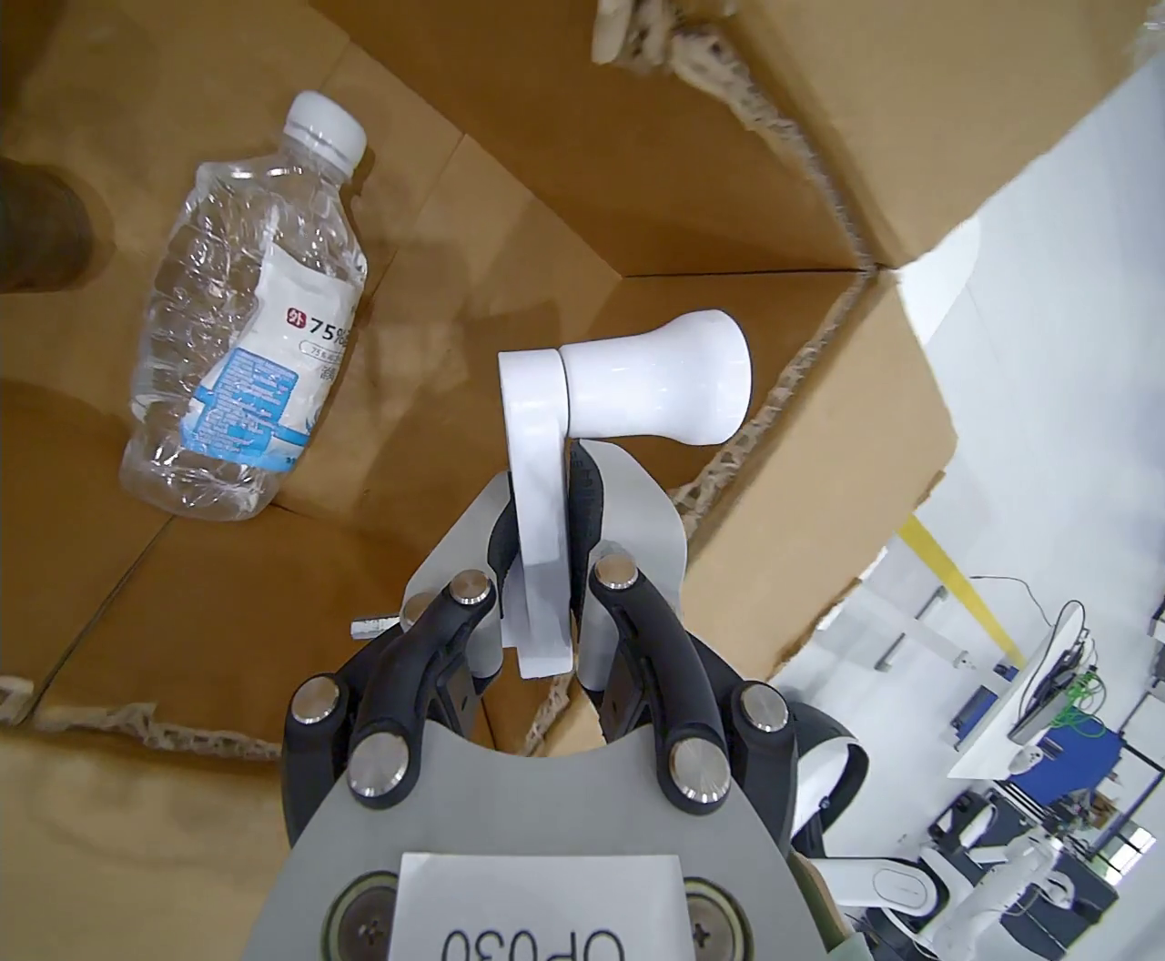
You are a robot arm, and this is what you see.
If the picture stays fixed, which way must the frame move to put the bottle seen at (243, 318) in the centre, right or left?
left

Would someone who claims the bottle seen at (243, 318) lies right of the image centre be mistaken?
yes

